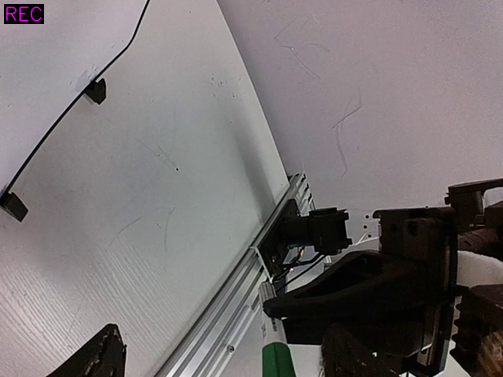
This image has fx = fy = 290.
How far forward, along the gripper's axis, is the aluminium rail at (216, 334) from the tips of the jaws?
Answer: Approx. 8.0 inches.
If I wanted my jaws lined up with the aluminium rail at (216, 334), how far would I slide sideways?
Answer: Left by 0.6 inches.
